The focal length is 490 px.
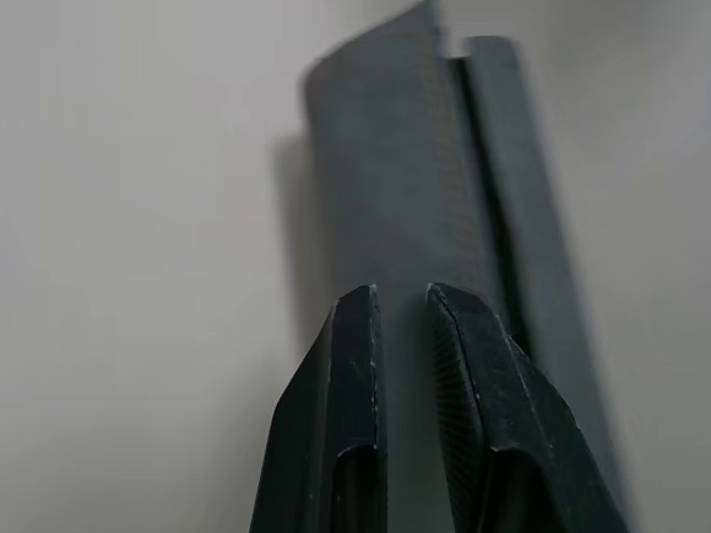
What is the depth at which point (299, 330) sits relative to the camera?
0.489 ft

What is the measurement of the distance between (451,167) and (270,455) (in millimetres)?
67

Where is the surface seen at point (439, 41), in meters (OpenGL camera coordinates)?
(0.019, 0.052, -0.109)

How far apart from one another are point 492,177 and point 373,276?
0.110 ft

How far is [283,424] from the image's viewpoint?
6.4 cm

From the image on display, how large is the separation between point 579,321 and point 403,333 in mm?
38

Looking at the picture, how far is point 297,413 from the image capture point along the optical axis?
0.07 metres

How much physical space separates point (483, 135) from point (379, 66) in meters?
0.03

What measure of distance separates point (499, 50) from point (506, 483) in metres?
0.10

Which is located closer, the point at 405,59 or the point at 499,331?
the point at 499,331

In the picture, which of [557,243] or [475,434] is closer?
[475,434]

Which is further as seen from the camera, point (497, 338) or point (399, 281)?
point (399, 281)

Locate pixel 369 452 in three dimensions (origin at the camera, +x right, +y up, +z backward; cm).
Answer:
(0.2, -2.2, -5.9)

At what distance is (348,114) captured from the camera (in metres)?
0.12

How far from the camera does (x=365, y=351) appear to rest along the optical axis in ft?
0.23

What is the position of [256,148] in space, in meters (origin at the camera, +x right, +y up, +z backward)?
(-0.033, 0.039, -0.161)

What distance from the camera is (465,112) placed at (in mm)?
110

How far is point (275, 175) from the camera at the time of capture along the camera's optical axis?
0.521ft

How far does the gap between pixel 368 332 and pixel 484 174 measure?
5.0 centimetres

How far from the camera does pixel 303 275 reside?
152mm

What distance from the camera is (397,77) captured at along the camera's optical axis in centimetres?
11.2
